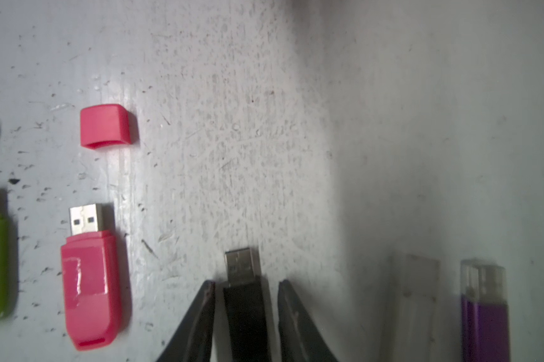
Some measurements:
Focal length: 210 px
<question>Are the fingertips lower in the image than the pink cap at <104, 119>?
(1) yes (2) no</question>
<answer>1</answer>
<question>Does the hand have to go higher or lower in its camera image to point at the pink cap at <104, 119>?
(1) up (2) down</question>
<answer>1</answer>
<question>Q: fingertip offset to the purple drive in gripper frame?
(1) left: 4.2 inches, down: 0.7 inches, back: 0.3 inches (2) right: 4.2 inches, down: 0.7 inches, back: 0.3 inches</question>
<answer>2</answer>
